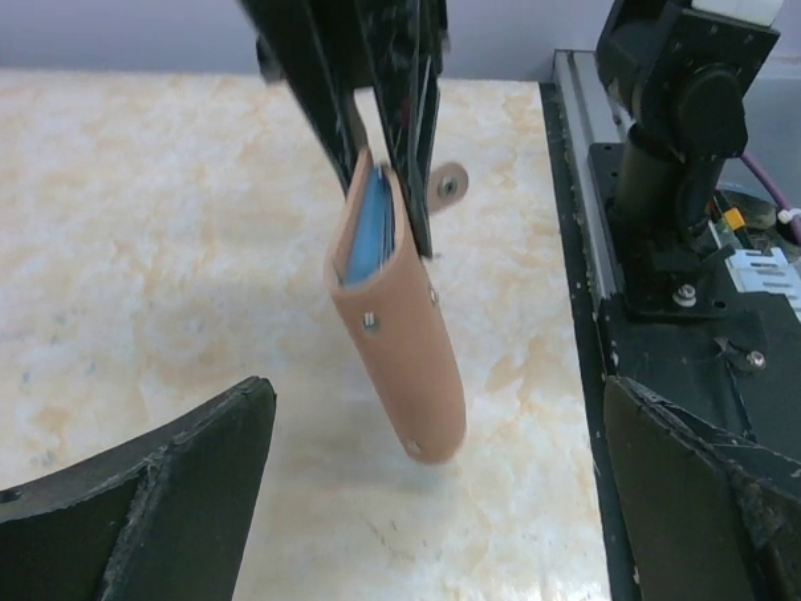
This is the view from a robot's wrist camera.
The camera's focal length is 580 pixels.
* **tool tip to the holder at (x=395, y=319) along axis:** 3.3 centimetres.
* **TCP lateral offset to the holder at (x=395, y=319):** Left: 1.3 centimetres.
